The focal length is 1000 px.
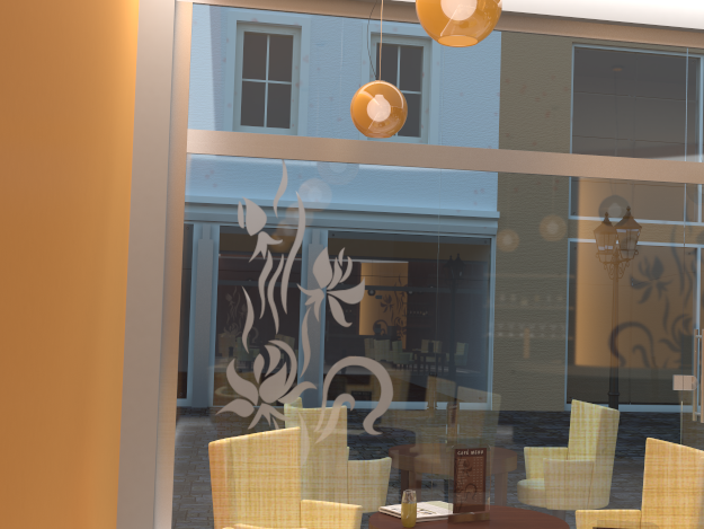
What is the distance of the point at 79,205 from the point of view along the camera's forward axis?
386cm

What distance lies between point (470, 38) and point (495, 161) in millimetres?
2759

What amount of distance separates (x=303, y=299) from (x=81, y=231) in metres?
2.25

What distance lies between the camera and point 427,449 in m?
6.09

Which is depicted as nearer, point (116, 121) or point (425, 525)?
point (425, 525)

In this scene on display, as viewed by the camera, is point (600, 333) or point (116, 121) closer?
point (116, 121)

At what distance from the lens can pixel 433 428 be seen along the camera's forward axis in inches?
240

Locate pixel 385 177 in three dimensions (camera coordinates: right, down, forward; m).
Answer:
(0.21, -0.53, 6.15)

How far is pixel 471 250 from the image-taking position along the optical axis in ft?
20.3

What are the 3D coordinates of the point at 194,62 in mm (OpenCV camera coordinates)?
(-932, -1198, 6039)

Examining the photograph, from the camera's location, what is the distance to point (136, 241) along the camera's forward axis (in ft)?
19.2

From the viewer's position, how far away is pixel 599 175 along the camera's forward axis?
249 inches

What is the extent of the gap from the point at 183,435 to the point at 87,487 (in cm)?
152

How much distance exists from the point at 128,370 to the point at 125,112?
1.47 metres

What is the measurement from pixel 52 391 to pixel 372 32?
353cm

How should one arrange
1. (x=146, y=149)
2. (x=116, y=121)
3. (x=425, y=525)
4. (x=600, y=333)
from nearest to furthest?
1. (x=425, y=525)
2. (x=116, y=121)
3. (x=146, y=149)
4. (x=600, y=333)

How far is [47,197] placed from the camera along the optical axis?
3184 mm

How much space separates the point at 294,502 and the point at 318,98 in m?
2.53

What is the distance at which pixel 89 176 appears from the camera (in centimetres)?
411

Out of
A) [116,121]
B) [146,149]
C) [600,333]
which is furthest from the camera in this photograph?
[600,333]

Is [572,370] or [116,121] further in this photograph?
[572,370]

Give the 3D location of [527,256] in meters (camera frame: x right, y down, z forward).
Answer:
(1.11, -0.05, 6.24)

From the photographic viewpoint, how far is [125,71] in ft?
17.5
